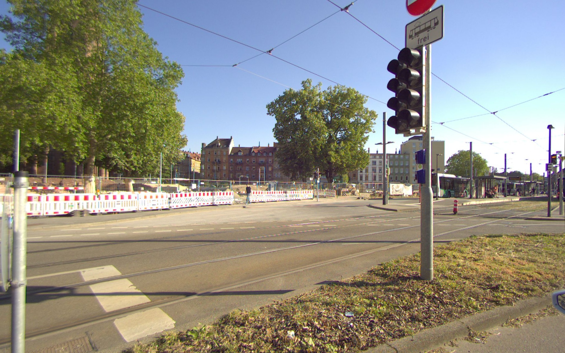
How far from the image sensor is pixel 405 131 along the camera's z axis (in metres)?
4.36

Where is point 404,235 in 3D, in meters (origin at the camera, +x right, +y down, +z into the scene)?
(3.57, 1.64, 8.64)

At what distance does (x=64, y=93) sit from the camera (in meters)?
23.0

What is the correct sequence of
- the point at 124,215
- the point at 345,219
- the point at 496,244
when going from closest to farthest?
the point at 496,244 → the point at 345,219 → the point at 124,215

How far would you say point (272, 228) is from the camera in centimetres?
963

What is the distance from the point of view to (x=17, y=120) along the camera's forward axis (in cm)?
2144

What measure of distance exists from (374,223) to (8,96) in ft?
92.7

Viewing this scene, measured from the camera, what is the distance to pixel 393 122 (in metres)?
4.48

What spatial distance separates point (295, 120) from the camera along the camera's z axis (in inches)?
2154

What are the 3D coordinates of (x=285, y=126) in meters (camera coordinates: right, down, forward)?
(0.24, -9.25, 54.01)

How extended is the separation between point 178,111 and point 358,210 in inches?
1273

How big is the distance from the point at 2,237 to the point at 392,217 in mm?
13634

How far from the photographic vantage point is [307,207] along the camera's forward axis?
19.0m

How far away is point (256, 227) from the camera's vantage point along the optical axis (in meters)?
9.78

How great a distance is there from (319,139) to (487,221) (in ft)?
136

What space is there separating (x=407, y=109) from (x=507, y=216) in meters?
14.8

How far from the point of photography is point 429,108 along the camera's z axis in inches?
163

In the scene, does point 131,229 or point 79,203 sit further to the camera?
point 79,203

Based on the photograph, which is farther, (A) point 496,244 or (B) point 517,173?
(B) point 517,173

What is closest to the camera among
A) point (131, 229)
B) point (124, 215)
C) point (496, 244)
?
point (496, 244)

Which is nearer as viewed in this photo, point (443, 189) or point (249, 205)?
point (249, 205)

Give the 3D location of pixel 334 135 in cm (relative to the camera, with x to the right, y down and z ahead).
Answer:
(936, -784, 5483)

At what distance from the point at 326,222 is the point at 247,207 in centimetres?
975
